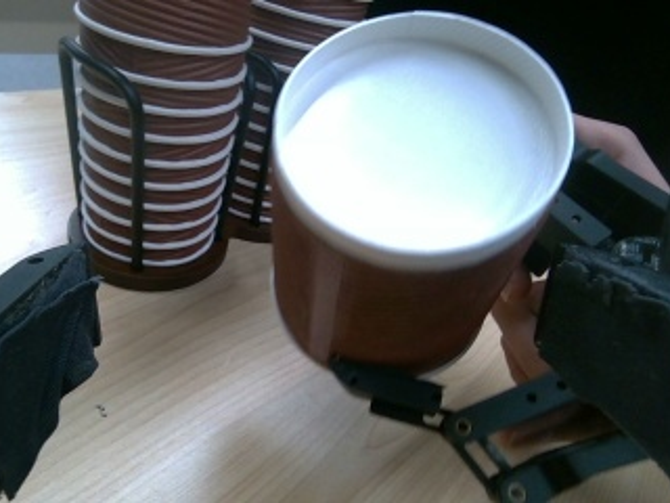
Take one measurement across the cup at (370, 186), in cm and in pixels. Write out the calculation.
Real size: about 5.8 cm
Endpoints: (274, 176), (547, 206)
Size in the image = sqrt((547 - 274)^2 + (206 - 176)^2) = 275 px
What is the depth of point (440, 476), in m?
0.221
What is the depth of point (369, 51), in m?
0.115
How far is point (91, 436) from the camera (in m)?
0.202
